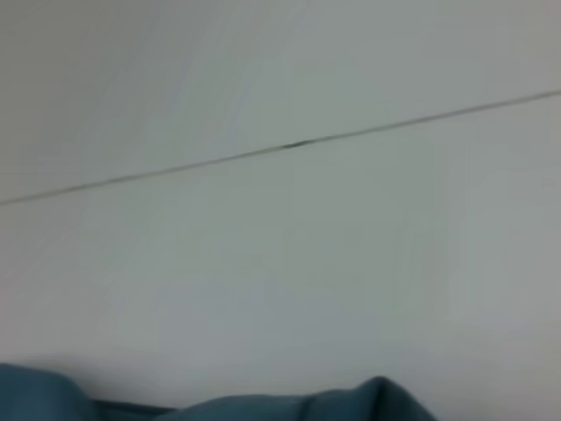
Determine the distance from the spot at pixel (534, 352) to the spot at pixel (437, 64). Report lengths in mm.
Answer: approximately 160 mm
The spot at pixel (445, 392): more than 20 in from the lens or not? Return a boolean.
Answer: false
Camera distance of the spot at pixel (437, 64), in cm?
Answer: approximately 37.8 cm
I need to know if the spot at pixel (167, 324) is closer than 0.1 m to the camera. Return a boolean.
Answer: false
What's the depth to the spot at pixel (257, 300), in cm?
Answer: approximately 33.2 cm
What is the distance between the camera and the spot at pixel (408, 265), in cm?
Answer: approximately 31.1 cm
